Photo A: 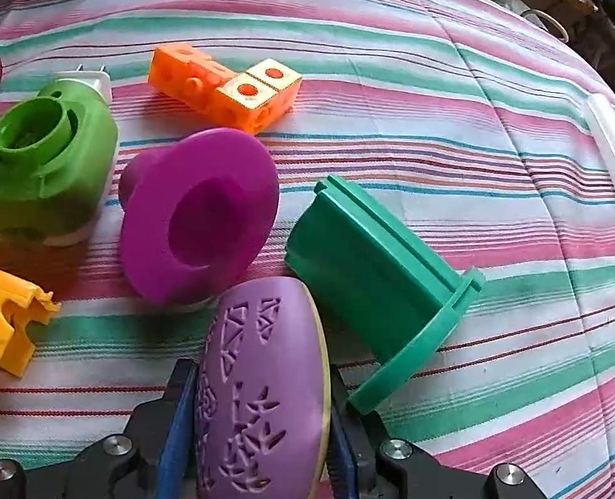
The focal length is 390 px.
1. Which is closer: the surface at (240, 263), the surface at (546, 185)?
surface at (240, 263)
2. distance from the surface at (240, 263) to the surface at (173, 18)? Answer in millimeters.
169
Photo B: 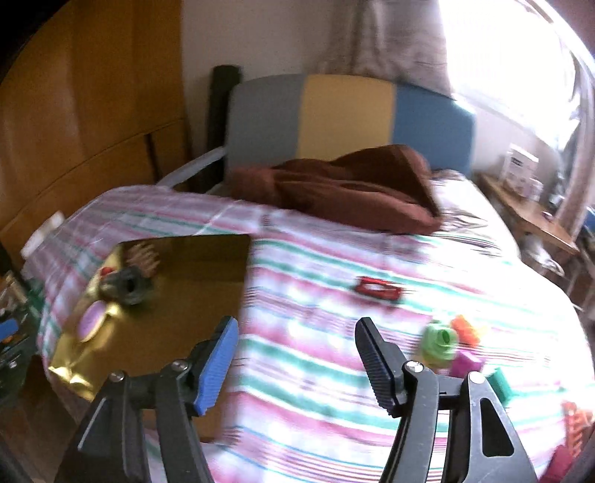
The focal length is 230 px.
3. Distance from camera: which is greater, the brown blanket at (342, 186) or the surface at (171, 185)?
surface at (171, 185)
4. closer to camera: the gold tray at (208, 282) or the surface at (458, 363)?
surface at (458, 363)
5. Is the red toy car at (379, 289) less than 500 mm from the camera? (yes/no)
Yes
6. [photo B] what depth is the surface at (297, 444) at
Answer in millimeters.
170
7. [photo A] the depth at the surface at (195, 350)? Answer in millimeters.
118
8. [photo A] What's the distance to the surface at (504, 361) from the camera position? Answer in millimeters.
142
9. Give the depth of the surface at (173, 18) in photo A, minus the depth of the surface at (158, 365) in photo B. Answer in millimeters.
-32
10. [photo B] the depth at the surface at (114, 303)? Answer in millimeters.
292
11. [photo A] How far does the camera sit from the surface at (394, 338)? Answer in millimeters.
114
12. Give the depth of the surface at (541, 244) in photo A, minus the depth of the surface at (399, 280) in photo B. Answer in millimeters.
-162
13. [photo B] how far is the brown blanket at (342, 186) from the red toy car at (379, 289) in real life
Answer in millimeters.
260
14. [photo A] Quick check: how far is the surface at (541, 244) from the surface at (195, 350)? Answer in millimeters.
175
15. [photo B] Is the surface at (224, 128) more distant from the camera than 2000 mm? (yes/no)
No
